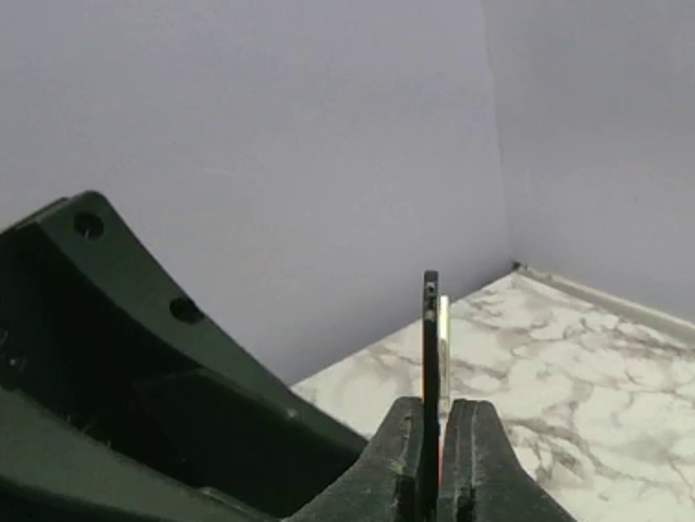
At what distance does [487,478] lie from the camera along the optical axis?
3.88 inches

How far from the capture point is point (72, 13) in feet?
2.331

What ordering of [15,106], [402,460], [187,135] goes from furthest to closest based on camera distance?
[187,135]
[15,106]
[402,460]

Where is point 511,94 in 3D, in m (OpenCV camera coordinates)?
(0.193, -0.193, 0.928)

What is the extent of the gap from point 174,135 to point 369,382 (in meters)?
0.306

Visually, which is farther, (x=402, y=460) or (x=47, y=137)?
(x=47, y=137)

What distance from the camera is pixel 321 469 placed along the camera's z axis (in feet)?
0.629

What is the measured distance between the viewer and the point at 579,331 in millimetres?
845

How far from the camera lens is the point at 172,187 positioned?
787 millimetres

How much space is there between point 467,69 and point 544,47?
4.29 inches

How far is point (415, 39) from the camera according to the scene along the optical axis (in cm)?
88.9

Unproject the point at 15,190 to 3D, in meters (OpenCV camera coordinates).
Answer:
(-0.269, -0.056, 0.719)

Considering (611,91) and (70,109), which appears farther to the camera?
(611,91)

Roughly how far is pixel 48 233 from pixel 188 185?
0.596 meters

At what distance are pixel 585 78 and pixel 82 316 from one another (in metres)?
0.714

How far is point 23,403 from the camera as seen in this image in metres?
0.180

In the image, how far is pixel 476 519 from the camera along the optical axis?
8.6 cm

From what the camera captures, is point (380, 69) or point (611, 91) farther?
point (380, 69)

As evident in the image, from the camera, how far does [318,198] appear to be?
87.3 cm

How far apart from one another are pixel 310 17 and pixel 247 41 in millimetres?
71

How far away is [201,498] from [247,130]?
2.193ft

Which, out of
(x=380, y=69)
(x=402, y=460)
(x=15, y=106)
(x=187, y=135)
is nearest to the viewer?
(x=402, y=460)

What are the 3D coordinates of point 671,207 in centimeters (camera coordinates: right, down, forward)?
(33.1, -5.6, 78.0)
